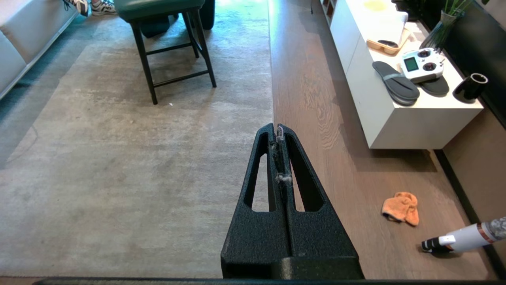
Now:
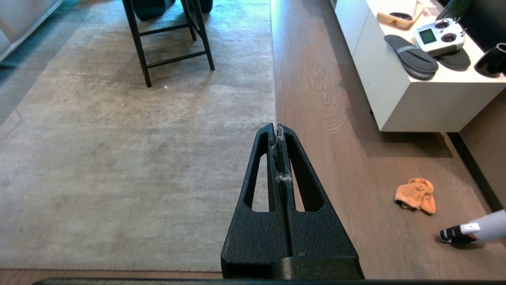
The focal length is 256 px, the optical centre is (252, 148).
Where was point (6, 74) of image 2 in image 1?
[22, 92]
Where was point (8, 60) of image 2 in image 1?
[23, 78]
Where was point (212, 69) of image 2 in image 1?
[214, 86]
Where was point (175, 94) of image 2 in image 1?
[180, 111]
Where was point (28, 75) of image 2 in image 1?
[42, 92]
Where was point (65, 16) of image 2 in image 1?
[74, 33]
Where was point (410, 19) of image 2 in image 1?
[396, 47]
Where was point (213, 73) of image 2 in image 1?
[215, 90]
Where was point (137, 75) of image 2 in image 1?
[144, 92]
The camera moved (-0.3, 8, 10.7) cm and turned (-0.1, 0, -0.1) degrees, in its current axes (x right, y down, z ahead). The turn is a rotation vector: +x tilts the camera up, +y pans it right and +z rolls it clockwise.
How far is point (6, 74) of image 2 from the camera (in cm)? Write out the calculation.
Same point in image 1: (22, 92)
Lens distortion: small
Without the rotation = (22, 92) rotated by (0.1, 0, 0.1) degrees = (22, 91)
Parallax in y = 91 − 74 = 17 px
Pixels from centre = 91 − 148 = -57 px
Depth = (focal length × move down − pixels from centre × move ahead) ÷ parallax = (256 × 8 − (-57) × 10.7) ÷ 17 = (2048 − (-609.9)) ÷ 17 = 2657.9 ÷ 17 = 156.3 cm
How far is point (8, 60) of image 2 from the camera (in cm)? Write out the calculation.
Same point in image 1: (23, 78)
Lens distortion: small
Without the rotation = (23, 78) rotated by (0.1, 0, 0.1) degrees = (23, 77)
Parallax in y = 77 − 60 = 17 px
Pixels from centre = 77 − 148 = -71 px
Depth = (focal length × move down − pixels from centre × move ahead) ÷ parallax = (256 × 8 − (-71) × 10.7) ÷ 17 = (2048 − (-759.7)) ÷ 17 = 2807.7 ÷ 17 = 165.2 cm
